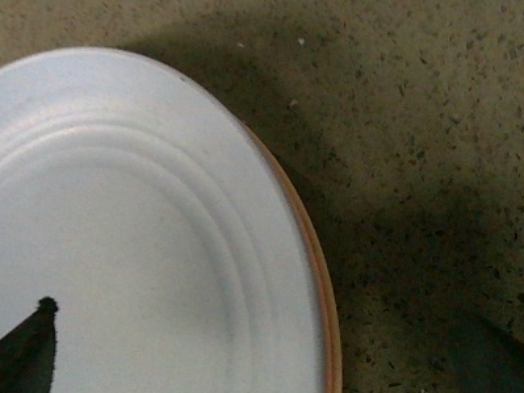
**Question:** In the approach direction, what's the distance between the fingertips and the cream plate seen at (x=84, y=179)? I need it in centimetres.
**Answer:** 11.1 centimetres

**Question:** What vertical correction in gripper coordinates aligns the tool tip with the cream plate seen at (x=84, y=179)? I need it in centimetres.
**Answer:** 2.6 centimetres down

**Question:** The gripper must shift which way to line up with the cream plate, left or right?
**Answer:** Left

